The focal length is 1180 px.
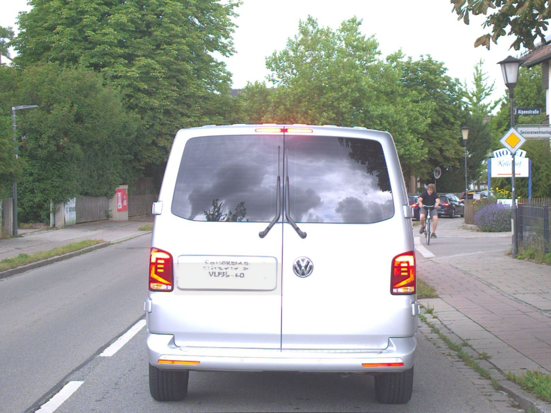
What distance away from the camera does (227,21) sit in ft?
189

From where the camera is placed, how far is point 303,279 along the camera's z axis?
7526 millimetres

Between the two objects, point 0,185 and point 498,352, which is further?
point 0,185

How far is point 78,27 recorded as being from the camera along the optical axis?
53.8 meters

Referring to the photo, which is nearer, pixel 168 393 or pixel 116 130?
pixel 168 393

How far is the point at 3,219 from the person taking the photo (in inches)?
1246

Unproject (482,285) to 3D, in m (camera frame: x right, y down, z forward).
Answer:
(3.18, 1.21, 18.09)

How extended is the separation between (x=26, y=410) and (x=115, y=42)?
150ft

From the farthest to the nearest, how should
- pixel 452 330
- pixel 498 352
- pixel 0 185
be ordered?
pixel 0 185 > pixel 452 330 > pixel 498 352

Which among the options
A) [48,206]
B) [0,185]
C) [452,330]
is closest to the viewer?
[452,330]

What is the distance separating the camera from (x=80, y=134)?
41.2 meters

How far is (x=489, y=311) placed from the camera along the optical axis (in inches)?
579

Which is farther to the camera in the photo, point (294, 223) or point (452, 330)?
point (452, 330)

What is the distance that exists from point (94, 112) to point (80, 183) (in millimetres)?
2569

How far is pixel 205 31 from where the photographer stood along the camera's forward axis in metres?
56.7

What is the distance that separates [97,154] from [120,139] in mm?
2025

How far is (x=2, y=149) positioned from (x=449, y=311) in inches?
687

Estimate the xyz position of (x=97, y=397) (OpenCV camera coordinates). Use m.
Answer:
(-1.29, 1.39, 8.63)

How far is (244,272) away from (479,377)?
9.95 feet

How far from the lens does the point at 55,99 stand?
4093cm

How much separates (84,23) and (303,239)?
4789cm

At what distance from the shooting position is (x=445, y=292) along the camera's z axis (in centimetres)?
1721

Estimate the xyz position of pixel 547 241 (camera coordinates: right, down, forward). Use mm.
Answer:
(5303, 686, 22959)
